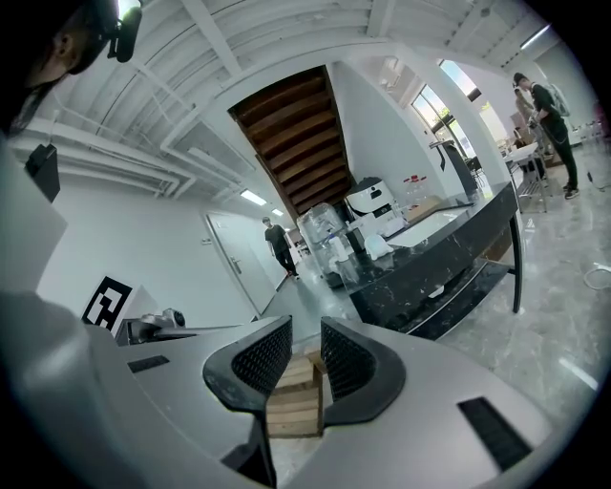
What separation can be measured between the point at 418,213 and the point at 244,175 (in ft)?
9.373

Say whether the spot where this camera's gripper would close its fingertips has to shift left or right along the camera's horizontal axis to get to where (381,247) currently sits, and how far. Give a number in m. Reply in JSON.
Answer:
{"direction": "right", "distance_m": 0.297}

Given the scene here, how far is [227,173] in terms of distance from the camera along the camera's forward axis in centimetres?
199.9

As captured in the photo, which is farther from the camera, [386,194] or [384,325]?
[386,194]

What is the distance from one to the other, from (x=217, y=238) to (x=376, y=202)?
2379 mm

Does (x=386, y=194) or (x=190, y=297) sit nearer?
(x=190, y=297)

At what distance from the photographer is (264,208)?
13.212 feet

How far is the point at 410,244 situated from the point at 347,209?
5.413ft

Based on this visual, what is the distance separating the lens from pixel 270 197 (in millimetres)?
3855

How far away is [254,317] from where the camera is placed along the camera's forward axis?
6.603 ft

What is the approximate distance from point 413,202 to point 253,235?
3219mm

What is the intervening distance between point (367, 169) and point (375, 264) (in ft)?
6.410

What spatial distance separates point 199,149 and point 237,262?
1749 millimetres

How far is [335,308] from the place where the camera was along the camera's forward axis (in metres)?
1.420

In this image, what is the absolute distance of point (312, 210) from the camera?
1.773 metres

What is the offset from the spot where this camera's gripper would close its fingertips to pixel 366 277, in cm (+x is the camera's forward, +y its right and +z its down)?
(33.8, 19.6, 5.2)

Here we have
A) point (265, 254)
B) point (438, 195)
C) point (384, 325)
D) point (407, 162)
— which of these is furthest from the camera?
point (265, 254)

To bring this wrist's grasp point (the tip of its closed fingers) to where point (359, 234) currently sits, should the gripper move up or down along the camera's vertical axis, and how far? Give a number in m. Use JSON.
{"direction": "up", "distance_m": 0.113}

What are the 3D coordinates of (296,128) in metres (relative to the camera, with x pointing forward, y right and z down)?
(1.605, -0.154, -1.551)

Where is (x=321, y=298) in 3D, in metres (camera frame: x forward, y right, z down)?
(1.833, 0.174, 0.703)

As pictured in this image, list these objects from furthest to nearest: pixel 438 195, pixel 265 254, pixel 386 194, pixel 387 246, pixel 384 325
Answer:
1. pixel 265 254
2. pixel 386 194
3. pixel 438 195
4. pixel 387 246
5. pixel 384 325

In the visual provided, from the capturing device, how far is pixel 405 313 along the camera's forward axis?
37.7 centimetres

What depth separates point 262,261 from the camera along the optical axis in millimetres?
3167

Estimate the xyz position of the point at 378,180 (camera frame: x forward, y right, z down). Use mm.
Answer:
(1633, 892, -814)

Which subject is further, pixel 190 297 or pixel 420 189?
pixel 190 297

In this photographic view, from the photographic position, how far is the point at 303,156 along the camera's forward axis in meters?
1.965

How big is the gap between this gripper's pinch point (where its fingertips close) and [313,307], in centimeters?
177.1
